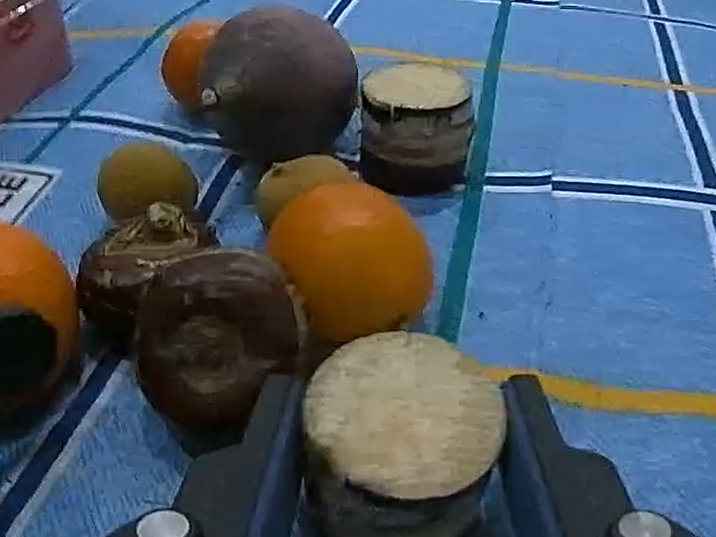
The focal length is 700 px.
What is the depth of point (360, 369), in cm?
11.5
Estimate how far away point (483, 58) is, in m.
0.28
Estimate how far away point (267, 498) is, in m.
0.09
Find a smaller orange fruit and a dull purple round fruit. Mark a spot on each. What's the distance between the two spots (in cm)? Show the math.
Smaller orange fruit: pixel (182, 75), depth ≈ 23.6 cm
Dull purple round fruit: pixel (276, 75), depth ≈ 19.4 cm
Gap in the image plane ≈ 4.3 cm
Depth gap = 23.6 − 19.4 = 4.2 cm
Total distance = √(gap in the image plane² + depth gap²) = √(4.3² + 4.2²) = 6.0 cm
